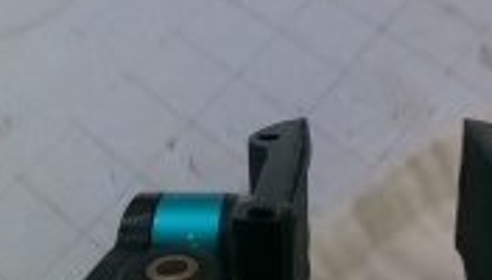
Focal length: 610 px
**Question:** If I'm looking through this camera, how far away is pixel (297, 225)?
**Answer:** 0.079 m or so.

**Question:** Next, the distance between pixel (43, 205) and pixel (297, 225).
**Answer:** Best guess: 0.101 m.

**Question:** What's the range from the camera to pixel (52, 12)?
**Answer:** 0.190 m from the camera.

**Question:** distance from camera to pixel (37, 130)?
**Answer:** That's 0.172 m.

**Question:** I'd like the distance from the camera to pixel (43, 205).
**Answer:** 0.161 m, roughly.

**Question:** If you stretched a string from pixel (52, 12) straight to pixel (59, 169), how long would it be?
**Answer:** approx 0.052 m

**Question:** Kindly provide the distance between pixel (387, 242) and pixel (451, 180).
**Answer:** Around 0.025 m.

